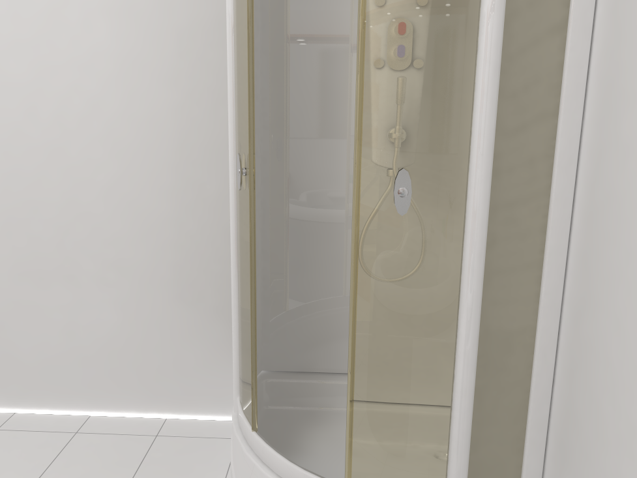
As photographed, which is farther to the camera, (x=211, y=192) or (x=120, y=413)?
(x=120, y=413)

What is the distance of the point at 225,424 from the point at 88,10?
5.65ft

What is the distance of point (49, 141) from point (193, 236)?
0.67 meters

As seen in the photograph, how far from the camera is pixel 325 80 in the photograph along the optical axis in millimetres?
2140

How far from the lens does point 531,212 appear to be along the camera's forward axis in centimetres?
135

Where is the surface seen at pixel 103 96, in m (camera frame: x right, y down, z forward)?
(-0.82, -0.55, 2.21)

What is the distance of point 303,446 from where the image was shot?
6.89 feet

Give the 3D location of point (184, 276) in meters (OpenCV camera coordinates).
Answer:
(-0.54, 0.15, 2.35)

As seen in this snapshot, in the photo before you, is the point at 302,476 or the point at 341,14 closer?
the point at 302,476

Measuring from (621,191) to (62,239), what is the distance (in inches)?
79.8

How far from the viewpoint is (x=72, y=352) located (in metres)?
2.44

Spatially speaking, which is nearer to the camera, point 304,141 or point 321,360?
point 304,141

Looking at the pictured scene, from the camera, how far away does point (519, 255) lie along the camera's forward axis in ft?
4.49

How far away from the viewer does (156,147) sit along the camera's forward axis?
2.24 metres

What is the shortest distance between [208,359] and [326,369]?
50cm

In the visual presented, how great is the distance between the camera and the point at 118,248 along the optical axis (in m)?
2.34

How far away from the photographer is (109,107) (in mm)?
2215

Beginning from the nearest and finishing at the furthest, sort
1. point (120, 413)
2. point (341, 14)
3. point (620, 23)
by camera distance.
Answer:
point (620, 23) → point (341, 14) → point (120, 413)

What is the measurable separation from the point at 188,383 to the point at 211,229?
681 mm

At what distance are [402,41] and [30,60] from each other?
1588 mm

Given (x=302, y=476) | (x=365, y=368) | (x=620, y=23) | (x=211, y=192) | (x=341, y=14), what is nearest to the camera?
(x=620, y=23)

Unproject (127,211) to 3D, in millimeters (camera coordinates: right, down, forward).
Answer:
(-762, -109, 2301)

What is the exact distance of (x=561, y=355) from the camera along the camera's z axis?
4.65ft
